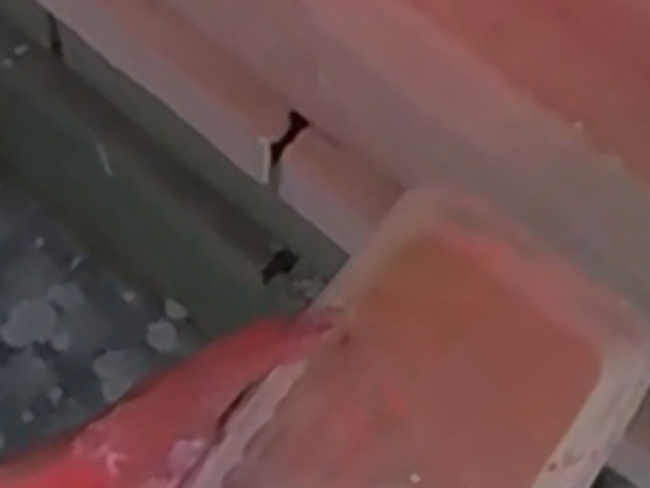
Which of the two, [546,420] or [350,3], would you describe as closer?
[546,420]

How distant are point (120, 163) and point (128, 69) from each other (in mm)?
706

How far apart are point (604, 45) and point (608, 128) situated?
0.037 metres

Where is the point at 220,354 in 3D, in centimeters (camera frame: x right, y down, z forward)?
(-3.6, 3.8, 41.9)

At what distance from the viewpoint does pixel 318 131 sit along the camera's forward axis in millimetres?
858

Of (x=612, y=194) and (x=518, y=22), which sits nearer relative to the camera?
(x=518, y=22)

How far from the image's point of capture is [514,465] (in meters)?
0.473

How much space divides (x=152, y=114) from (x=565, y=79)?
552 millimetres

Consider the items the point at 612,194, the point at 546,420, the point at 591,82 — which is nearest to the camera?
the point at 546,420

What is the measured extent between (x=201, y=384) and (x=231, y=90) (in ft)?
1.558

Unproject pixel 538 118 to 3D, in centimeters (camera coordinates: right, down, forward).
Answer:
(9.5, -5.6, 56.0)

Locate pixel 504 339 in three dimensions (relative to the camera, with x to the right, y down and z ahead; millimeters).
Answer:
(70, 38, 487)

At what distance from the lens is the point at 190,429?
0.413 m

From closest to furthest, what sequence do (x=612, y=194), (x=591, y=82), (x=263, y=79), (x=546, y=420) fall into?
1. (x=546, y=420)
2. (x=591, y=82)
3. (x=612, y=194)
4. (x=263, y=79)

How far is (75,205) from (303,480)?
1.185 m

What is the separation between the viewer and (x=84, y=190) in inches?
62.85

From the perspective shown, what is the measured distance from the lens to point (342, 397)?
476mm

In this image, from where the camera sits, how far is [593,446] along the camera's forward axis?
0.451m

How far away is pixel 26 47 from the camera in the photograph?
1125mm

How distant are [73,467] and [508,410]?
171 mm

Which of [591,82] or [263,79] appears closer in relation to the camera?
[591,82]

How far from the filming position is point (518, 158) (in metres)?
0.638

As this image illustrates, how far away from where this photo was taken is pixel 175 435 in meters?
0.411
